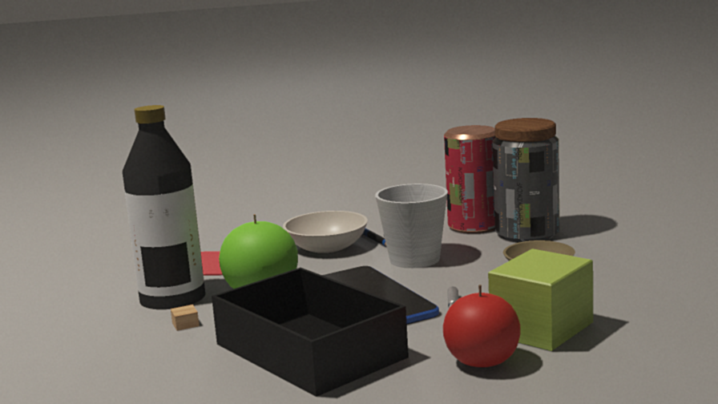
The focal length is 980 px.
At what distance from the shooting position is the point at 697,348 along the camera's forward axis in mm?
838

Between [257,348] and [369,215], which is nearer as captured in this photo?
[257,348]

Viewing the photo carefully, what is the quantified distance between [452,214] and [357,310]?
0.33 metres

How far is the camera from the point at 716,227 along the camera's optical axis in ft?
3.77

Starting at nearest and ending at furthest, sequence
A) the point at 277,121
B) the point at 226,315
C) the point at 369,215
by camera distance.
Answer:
the point at 226,315 < the point at 369,215 < the point at 277,121

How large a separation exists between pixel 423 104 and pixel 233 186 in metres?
0.68

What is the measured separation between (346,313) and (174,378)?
169 mm

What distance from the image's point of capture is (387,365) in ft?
2.77

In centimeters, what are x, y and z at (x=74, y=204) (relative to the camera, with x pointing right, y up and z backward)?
(-41.9, -0.4, -144.3)

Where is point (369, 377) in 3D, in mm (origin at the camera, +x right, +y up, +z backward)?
(8, -148, -824)

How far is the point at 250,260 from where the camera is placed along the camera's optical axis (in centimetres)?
98.7

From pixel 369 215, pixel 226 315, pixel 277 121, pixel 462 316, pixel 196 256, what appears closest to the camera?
pixel 462 316

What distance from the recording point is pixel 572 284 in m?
0.86

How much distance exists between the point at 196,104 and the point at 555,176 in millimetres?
1284

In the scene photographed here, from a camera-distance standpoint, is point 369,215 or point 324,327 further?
point 369,215

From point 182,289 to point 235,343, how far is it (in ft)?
0.48

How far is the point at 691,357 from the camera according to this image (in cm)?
82.3

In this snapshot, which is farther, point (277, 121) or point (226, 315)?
point (277, 121)

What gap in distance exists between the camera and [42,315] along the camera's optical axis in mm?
1015

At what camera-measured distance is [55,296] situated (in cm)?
106.6

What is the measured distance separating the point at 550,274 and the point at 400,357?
0.492 feet

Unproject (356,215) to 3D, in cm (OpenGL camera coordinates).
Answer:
(-0.2, -1.6, -119.2)

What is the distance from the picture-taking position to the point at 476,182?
45.82 inches
